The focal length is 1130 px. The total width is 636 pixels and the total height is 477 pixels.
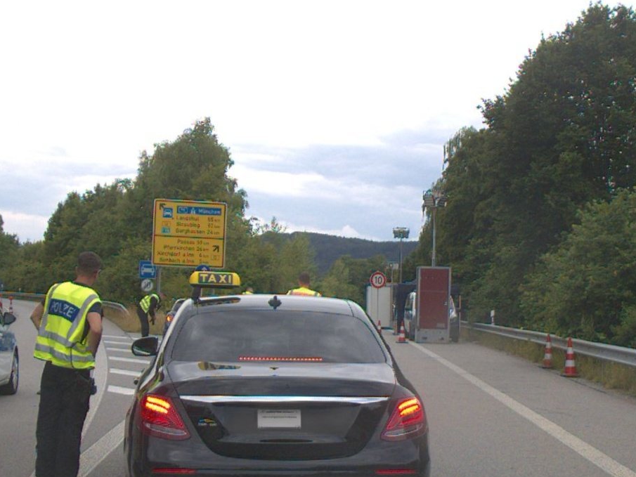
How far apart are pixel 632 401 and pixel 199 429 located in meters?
12.5

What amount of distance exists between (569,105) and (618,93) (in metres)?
1.99

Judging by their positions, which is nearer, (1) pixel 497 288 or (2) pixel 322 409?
(2) pixel 322 409

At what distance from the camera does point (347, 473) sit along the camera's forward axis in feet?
20.0

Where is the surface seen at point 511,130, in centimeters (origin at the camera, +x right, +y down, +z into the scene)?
(723, -384, 4237)

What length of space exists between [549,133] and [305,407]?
3680 centimetres

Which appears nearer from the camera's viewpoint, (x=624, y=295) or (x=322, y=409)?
(x=322, y=409)

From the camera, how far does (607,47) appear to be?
137 ft

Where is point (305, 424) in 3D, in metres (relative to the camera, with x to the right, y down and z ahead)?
(-0.07, 0.97, 6.14)

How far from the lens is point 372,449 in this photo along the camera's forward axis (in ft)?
20.0

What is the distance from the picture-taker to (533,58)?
142 feet

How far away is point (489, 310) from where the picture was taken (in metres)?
45.7

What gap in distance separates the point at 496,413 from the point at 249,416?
9275 millimetres

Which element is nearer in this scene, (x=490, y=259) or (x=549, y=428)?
(x=549, y=428)

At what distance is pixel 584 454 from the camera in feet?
36.5

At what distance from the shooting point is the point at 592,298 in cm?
2498

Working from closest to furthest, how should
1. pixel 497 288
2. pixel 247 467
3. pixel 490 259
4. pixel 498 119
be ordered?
pixel 247 467 < pixel 498 119 < pixel 497 288 < pixel 490 259

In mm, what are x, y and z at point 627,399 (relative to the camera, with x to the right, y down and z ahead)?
(4895, 2423, 17836)

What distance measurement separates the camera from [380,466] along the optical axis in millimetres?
6055

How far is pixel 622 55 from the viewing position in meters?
42.5

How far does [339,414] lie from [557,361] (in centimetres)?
2078

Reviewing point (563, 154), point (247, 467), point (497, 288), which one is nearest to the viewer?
point (247, 467)

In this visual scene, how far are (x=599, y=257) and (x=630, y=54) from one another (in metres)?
19.0
